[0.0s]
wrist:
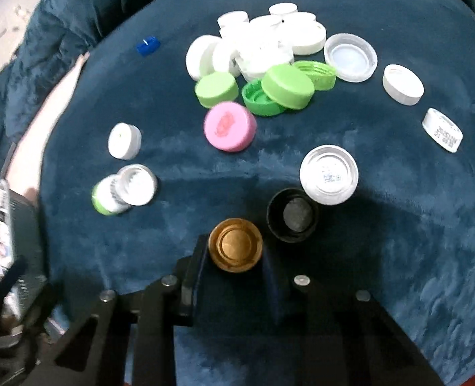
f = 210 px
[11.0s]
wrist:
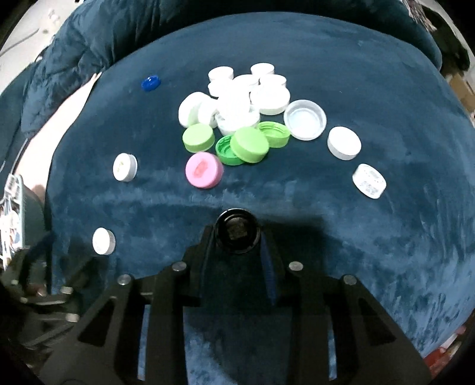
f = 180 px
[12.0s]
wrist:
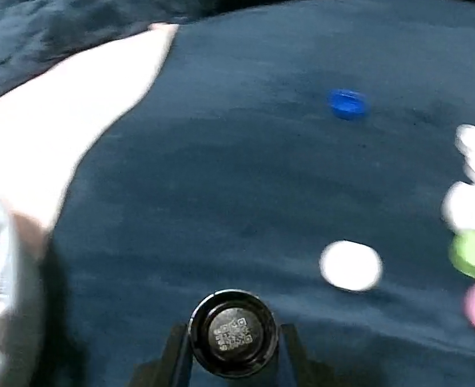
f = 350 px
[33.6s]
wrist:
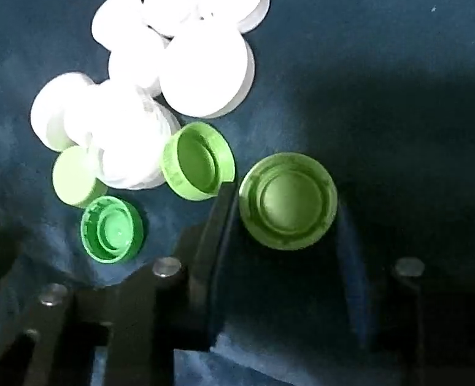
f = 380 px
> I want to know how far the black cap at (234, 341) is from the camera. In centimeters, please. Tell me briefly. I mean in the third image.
It's 10.8 cm away.
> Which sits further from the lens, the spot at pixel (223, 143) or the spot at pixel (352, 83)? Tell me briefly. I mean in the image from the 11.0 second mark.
The spot at pixel (352, 83) is further.
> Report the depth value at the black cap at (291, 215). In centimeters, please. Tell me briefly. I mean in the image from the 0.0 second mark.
Roughly 11.0 cm from the viewpoint.
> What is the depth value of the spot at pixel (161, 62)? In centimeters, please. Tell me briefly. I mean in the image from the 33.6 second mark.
I'd estimate 14.8 cm.
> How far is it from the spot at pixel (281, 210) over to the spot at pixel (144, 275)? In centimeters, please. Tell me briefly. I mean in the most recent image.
Somewhere around 5.3 cm.
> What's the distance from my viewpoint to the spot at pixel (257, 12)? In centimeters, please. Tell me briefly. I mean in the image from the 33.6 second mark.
I'd estimate 13.9 cm.
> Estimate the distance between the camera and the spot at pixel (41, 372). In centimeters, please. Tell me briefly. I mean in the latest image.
I'd estimate 6.0 cm.
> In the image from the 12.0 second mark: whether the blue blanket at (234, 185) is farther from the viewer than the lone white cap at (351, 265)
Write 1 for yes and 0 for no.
1
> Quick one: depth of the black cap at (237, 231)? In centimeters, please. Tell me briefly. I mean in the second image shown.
Close to 11.8 cm.
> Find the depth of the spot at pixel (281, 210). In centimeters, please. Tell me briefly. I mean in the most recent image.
It's 12.2 cm away.
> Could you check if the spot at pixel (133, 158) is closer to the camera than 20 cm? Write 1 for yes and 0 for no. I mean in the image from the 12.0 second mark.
0
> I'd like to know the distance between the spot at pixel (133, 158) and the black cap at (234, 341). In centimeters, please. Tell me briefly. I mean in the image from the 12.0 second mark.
~25.0 cm
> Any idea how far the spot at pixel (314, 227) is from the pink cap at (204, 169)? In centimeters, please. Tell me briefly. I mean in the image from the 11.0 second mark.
I'd say 9.7 cm.
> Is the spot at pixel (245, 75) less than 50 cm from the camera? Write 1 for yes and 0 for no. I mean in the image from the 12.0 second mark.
1
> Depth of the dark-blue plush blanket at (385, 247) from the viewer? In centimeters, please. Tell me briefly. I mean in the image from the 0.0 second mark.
Looks like 8.8 cm.
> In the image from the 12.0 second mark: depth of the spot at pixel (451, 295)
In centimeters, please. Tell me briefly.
Estimated at 17.9 cm.
